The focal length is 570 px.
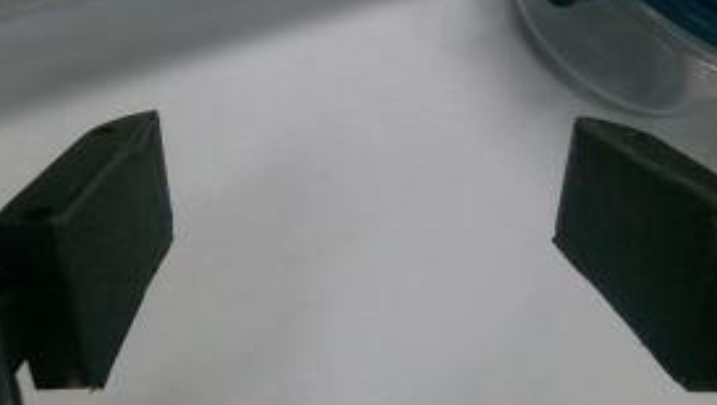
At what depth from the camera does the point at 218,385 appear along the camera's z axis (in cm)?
16.4

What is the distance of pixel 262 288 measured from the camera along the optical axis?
18.1 centimetres

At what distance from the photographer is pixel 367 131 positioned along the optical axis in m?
0.226

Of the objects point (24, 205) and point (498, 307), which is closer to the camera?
point (24, 205)

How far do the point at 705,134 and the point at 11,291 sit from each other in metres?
0.334

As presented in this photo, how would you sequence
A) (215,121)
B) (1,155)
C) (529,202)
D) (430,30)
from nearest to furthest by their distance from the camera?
(1,155), (215,121), (529,202), (430,30)

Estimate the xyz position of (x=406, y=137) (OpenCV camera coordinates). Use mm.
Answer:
(19, -27, 232)

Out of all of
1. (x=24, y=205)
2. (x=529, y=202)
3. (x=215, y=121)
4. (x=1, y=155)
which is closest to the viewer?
(x=24, y=205)

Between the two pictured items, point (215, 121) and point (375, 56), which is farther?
point (375, 56)

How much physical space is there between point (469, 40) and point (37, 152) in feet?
0.641

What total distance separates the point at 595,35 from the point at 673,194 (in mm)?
198

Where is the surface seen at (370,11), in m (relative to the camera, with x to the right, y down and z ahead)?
(0.005, -0.088, 0.258)

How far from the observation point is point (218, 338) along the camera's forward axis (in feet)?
0.556

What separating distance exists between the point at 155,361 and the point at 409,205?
0.344 ft

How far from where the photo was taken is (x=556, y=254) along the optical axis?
0.761 feet

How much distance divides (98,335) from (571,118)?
248mm

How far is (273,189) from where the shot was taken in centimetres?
19.8

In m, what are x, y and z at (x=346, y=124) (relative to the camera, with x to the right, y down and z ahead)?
(-0.005, -0.031, 0.223)

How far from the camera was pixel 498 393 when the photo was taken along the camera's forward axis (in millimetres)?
195

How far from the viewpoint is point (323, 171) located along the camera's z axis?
0.686 feet

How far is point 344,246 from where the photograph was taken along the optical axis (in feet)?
0.651

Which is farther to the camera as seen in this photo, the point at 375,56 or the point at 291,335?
the point at 375,56

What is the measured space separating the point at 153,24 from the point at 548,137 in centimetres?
17.8
